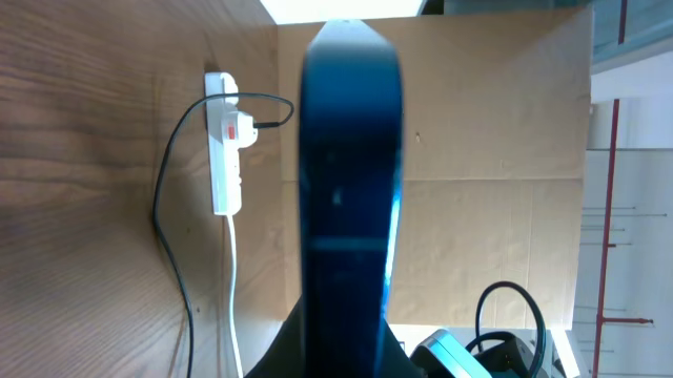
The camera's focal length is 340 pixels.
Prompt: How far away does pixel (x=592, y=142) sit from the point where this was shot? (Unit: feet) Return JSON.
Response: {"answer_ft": 9.4}

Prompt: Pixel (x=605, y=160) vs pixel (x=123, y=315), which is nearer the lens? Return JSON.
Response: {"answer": "pixel (x=123, y=315)"}

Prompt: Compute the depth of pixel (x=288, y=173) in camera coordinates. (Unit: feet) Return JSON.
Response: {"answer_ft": 3.1}

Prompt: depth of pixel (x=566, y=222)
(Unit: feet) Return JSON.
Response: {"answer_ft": 2.9}

